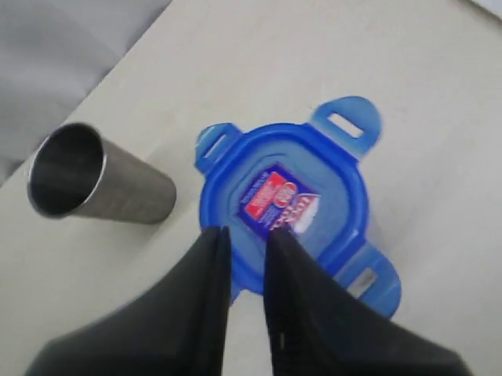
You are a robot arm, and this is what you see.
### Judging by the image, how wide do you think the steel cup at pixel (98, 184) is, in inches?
about 2.8 inches

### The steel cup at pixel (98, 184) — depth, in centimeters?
about 30.7 centimeters

